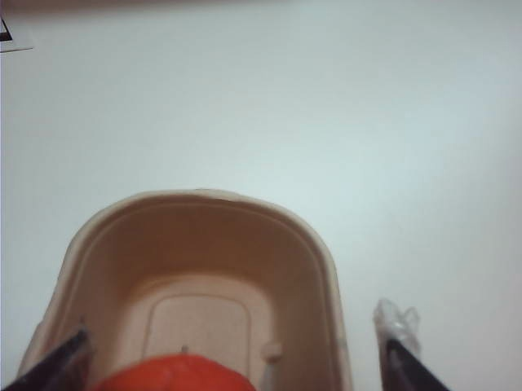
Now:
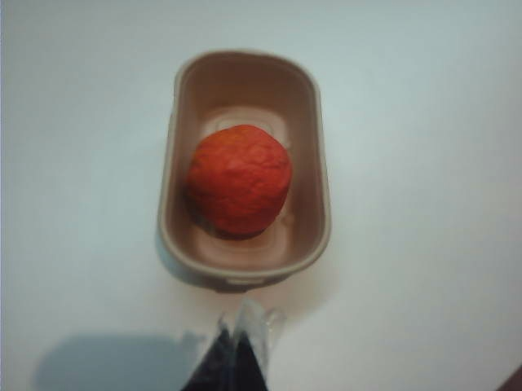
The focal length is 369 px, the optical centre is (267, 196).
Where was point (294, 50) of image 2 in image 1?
[286, 180]
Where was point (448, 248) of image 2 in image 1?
out of view
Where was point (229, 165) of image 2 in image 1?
out of view
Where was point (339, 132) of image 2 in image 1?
[361, 318]
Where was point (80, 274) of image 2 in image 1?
out of view
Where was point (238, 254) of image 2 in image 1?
out of view
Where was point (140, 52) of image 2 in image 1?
[48, 179]
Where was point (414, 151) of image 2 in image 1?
[484, 354]
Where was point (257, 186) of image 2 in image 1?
out of view
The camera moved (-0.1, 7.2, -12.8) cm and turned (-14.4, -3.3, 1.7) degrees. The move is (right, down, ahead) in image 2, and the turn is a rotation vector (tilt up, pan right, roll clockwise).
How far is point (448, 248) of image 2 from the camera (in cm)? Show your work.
In image 1: out of view, so can't triangulate
Depth by eye ≈ 30.5 cm
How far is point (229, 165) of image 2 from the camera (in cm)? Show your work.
In image 1: out of view, so can't triangulate
Depth by eye ≈ 23.3 cm
